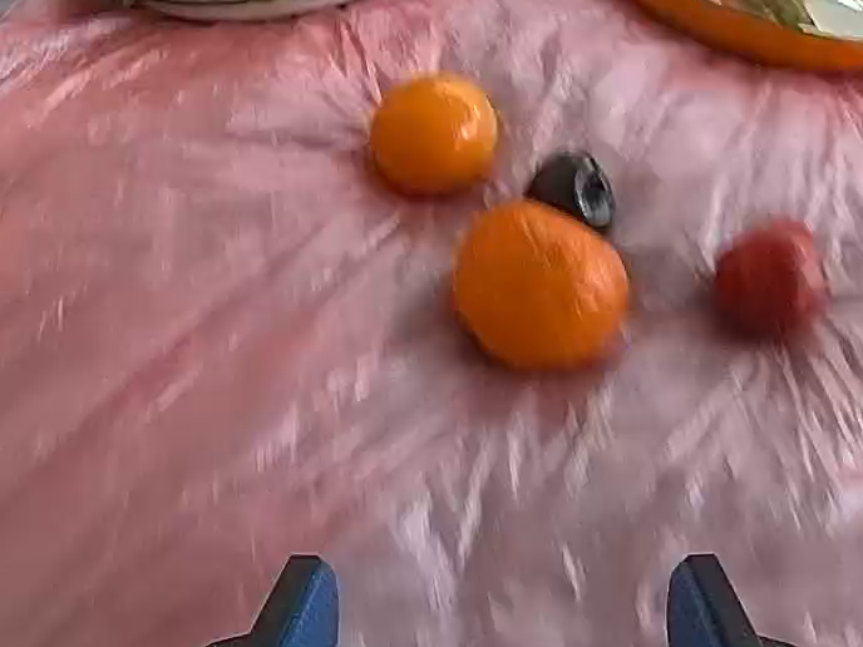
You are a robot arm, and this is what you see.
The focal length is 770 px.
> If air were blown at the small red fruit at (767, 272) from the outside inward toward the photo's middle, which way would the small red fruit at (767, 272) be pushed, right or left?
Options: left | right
left
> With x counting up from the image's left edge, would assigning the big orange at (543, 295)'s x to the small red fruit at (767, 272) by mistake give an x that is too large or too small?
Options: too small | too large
too small
